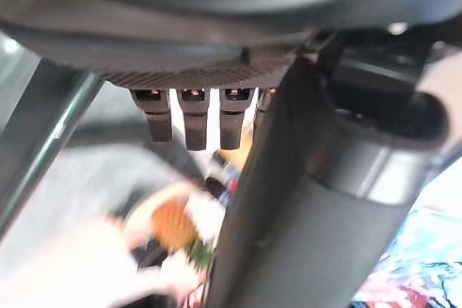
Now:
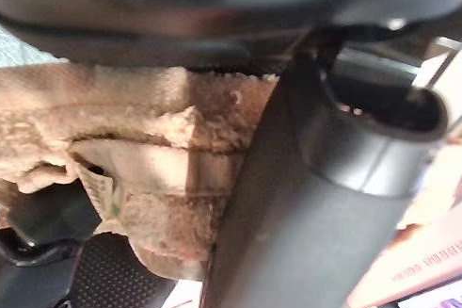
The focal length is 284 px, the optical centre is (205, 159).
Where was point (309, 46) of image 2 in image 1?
on the gripper
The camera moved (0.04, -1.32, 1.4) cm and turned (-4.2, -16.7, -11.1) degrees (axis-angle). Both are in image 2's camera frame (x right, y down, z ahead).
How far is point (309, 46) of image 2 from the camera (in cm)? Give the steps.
In image 1: it moves with the camera, so can't triangulate
Depth ≈ 5.8 cm
